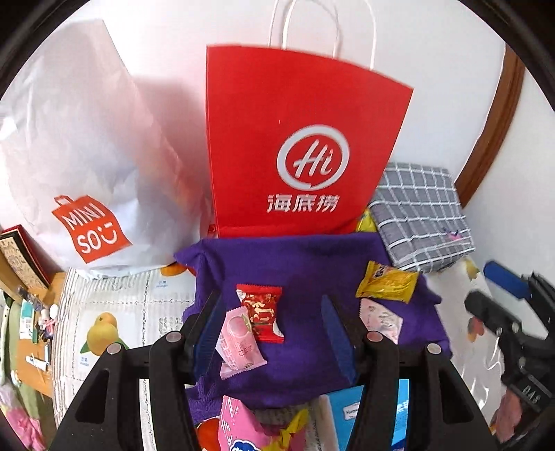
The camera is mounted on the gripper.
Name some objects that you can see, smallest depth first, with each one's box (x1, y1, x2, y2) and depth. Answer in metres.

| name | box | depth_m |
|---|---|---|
| pink snack packet | [216, 306, 267, 379] | 0.200 |
| red paper bag | [206, 46, 412, 237] | 0.201 |
| purple cloth | [175, 233, 450, 423] | 0.213 |
| red snack packet | [236, 284, 284, 343] | 0.241 |
| yellow snack packet | [356, 261, 418, 303] | 0.267 |
| yellow snack packet | [355, 208, 377, 232] | 0.340 |
| gray plaid pouch | [369, 162, 475, 273] | 0.353 |

